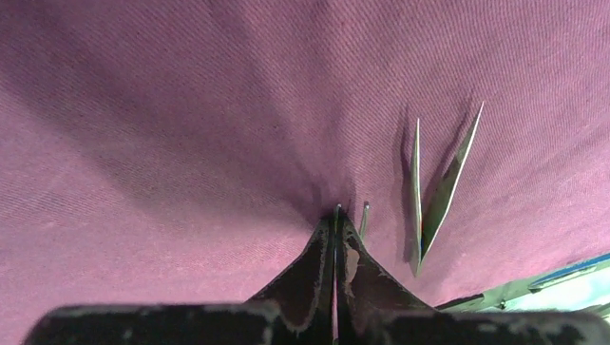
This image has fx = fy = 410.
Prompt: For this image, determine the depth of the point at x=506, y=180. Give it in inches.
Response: About 6 inches from the camera.

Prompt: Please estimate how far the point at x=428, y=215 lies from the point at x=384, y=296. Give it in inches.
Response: Around 3 inches, point to point.

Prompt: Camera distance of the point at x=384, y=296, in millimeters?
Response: Maybe 78 millimeters.

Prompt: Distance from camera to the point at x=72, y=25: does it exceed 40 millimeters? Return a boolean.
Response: true

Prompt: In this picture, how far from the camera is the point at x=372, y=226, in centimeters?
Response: Approximately 16 centimeters.

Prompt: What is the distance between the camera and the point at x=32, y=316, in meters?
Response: Its depth is about 0.15 meters.

